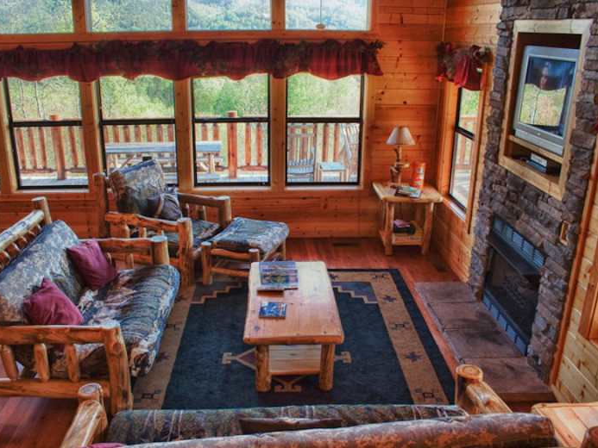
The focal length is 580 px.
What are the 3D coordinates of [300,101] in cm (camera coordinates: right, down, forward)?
(2, -123, 578)

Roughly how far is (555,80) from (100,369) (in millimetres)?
3144

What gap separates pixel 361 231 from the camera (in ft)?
20.2

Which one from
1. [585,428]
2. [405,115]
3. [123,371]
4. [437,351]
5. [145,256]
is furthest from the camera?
[405,115]

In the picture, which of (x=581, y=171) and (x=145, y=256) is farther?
(x=145, y=256)

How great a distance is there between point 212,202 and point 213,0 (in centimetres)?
191

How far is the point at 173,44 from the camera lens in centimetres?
531

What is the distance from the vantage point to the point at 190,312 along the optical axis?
4.49m

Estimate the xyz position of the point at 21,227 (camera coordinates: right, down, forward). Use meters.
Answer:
(-1.81, 0.03, 3.73)

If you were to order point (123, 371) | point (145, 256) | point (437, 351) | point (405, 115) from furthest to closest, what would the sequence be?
point (405, 115) → point (145, 256) → point (437, 351) → point (123, 371)

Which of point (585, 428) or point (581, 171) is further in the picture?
point (581, 171)

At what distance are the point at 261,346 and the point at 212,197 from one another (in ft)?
7.40

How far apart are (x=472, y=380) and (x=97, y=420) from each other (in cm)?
167

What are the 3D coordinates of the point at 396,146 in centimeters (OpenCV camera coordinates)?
(98, -78, 585)

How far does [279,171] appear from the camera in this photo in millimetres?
5903

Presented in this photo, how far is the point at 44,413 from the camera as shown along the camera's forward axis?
3.35 m

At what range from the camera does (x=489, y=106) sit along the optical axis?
4532mm

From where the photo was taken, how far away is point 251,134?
231 inches

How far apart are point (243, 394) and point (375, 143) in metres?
3.18

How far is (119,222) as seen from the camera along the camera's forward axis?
189 inches

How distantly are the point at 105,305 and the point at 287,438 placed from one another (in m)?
2.20

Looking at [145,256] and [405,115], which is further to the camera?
[405,115]

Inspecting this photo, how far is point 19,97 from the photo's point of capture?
5.65m
